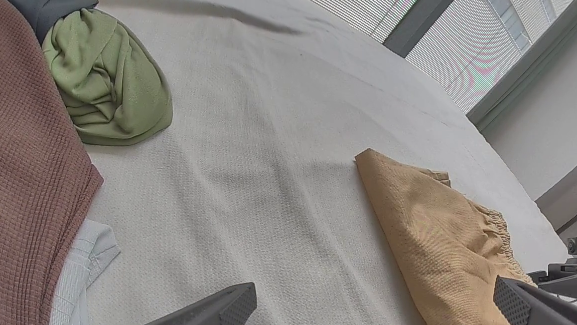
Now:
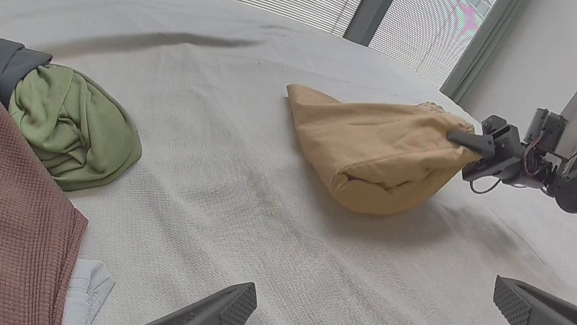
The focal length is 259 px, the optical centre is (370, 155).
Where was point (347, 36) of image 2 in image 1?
[386, 44]
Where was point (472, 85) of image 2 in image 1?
[498, 117]
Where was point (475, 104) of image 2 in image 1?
[497, 137]
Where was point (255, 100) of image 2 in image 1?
[291, 91]
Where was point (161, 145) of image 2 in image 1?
[192, 117]
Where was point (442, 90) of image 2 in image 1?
[469, 117]
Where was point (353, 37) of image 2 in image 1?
[392, 46]
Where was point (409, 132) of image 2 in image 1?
moved
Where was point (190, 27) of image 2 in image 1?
[239, 4]
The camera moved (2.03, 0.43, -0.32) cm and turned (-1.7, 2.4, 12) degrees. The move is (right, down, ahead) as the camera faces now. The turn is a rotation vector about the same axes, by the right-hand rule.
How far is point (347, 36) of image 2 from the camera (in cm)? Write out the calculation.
Match in image 1: (386, 44)
Lens distortion: too large to triangulate
Depth by eye ≈ 141.0 cm
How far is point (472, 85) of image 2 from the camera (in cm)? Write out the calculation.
Match in image 1: (498, 117)
Lens distortion: too large to triangulate
Depth by eye ≈ 202.6 cm
